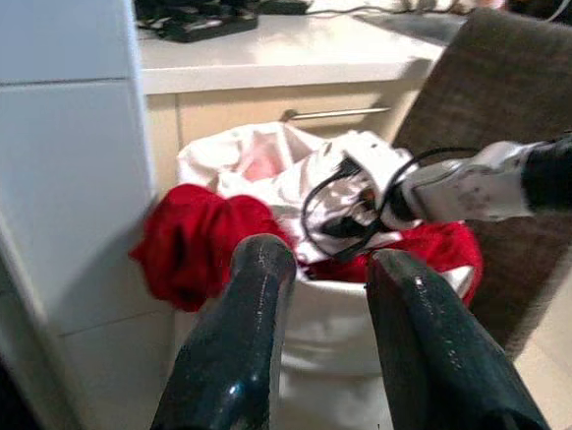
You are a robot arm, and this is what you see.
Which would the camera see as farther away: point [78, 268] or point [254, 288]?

point [78, 268]

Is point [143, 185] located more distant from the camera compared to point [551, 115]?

no

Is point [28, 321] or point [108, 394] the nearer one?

point [28, 321]

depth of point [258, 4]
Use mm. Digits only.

980

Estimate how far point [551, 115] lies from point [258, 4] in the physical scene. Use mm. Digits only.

716

